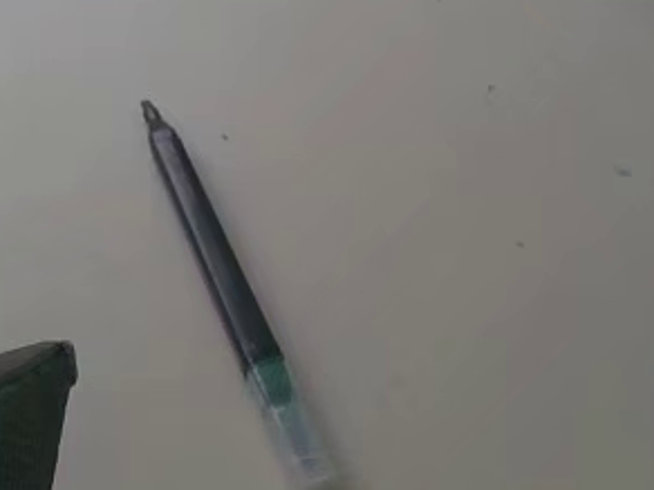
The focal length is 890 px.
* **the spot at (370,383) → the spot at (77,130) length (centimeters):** 12.1
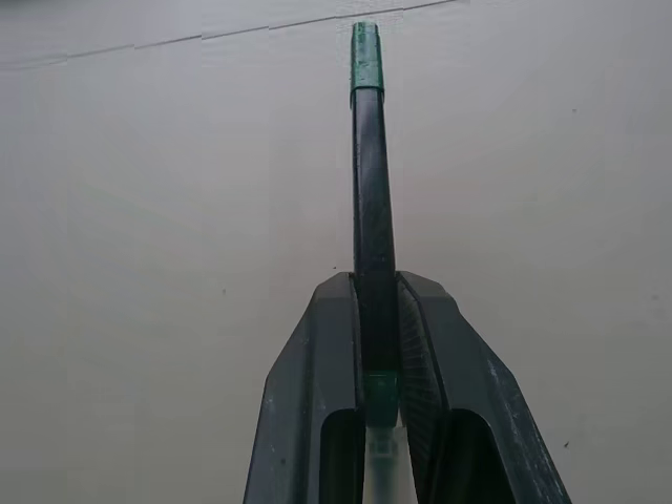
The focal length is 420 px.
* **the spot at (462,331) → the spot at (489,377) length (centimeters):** 0.9
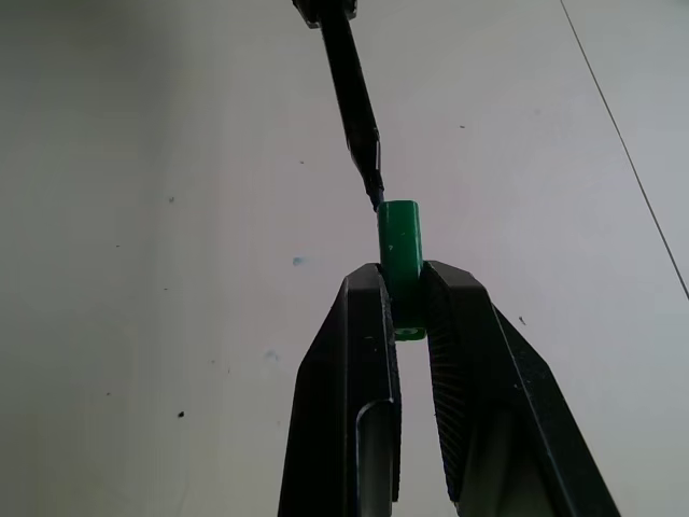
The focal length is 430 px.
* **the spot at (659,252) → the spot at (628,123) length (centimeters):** 9.4
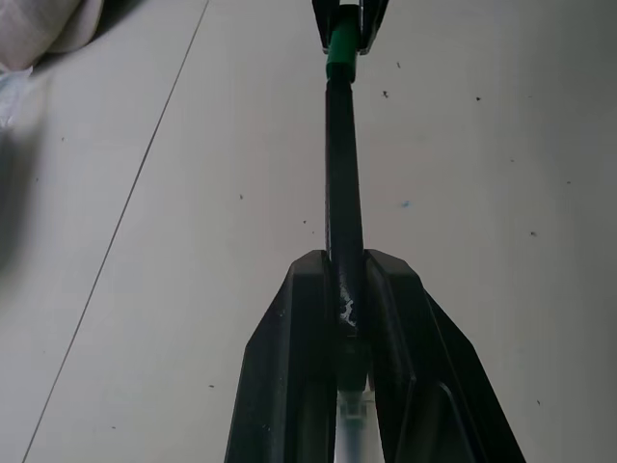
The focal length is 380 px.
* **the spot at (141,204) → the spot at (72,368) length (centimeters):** 10.0
